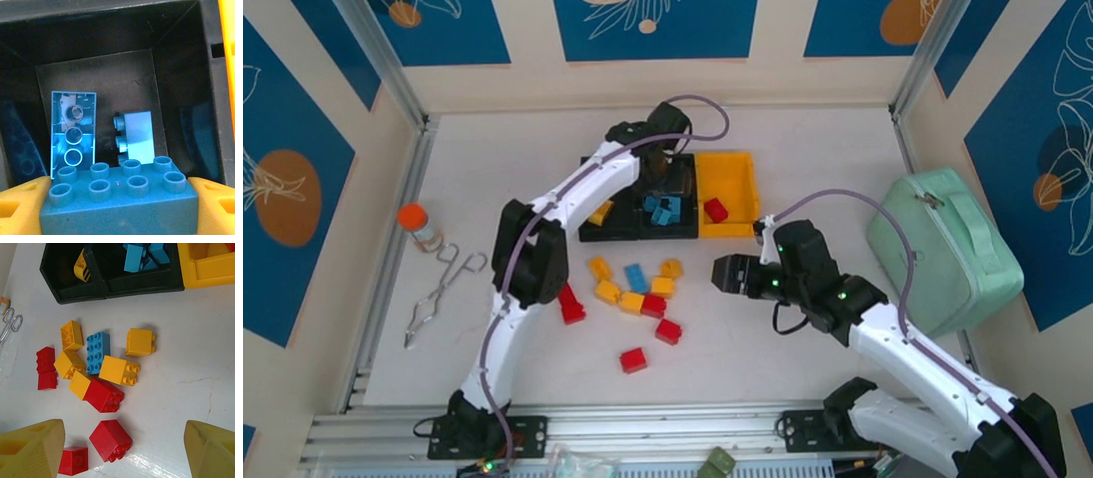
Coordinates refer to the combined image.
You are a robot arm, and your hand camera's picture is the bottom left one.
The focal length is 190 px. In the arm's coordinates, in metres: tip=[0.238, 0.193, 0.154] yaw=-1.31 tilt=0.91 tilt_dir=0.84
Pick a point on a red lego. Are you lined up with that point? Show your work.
Red lego: pixel (110, 439)
Where the gripper would land if lowered straight down: (199, 419)
Offset right in the image ~ -0.098 m
Offset up in the image ~ -0.025 m
Image right, in the arm's axes = (cos(yaw), sin(yaw)) = (cos(-1.31), sin(-1.31)) = (0.258, -0.966)
Image up, in the arm's axes = (-sin(yaw), cos(yaw)) = (0.966, 0.258)
Move = offset right * image right + offset up * image up = -0.098 * (0.258, -0.966) + (-0.025) * (0.966, 0.258) = (-0.049, 0.088) m
New position = tip + move = (0.238, 0.193) + (-0.049, 0.088) = (0.189, 0.281) m
Length of the move = sqrt((-0.049)**2 + 0.088**2) = 0.101 m
Lined up (within 0.02 m)? 0.101 >= 0.02, so no
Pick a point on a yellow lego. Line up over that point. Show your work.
Yellow lego: pixel (81, 265)
Where the gripper would land if lowered straight down: (199, 419)
Offset right in the image ~ -0.176 m
Offset up in the image ~ 0.266 m
Image right, in the arm's axes = (cos(yaw), sin(yaw)) = (cos(-1.31), sin(-1.31)) = (0.258, -0.966)
Image up, in the arm's axes = (-sin(yaw), cos(yaw)) = (0.966, 0.258)
Move = offset right * image right + offset up * image up = -0.176 * (0.258, -0.966) + 0.266 * (0.966, 0.258) = (0.212, 0.239) m
New position = tip + move = (0.238, 0.193) + (0.212, 0.239) = (0.450, 0.432) m
Length of the move = sqrt(0.212**2 + 0.239**2) = 0.319 m
Already lined up (within 0.02 m)? 0.319 >= 0.02, so no
